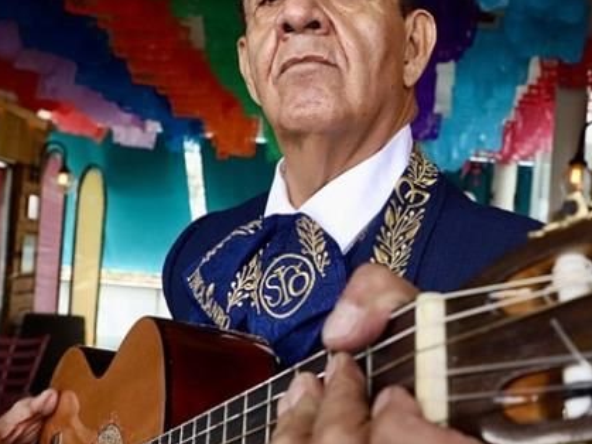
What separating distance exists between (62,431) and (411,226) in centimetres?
83

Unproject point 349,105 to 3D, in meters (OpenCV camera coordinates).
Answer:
(0.08, -0.16, 1.25)

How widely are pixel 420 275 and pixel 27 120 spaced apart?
9923 millimetres

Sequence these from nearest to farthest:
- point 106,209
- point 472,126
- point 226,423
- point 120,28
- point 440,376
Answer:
point 440,376, point 226,423, point 120,28, point 472,126, point 106,209

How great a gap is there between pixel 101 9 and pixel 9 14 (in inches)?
32.4

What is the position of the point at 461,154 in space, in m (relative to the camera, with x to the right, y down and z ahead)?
(1.86, -0.76, 9.93)

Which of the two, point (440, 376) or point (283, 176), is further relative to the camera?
point (283, 176)

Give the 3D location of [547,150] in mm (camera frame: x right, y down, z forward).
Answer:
(2813, -810, 9751)

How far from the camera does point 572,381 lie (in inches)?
23.7

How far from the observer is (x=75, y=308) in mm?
13840

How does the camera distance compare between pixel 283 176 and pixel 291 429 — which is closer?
pixel 291 429

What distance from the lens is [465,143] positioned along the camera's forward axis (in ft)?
30.7

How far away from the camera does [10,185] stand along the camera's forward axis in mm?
10337

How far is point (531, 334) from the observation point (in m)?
0.63

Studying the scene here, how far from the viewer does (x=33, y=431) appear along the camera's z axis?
1792 millimetres

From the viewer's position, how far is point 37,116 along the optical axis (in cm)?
1062

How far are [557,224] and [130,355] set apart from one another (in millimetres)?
801

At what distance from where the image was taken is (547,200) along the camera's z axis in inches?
355

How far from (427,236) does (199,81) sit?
6.84m

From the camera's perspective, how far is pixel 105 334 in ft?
46.1

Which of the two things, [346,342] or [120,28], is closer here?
[346,342]

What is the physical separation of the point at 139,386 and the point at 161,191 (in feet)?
42.4

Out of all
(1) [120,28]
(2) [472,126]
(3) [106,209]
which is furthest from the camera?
(3) [106,209]
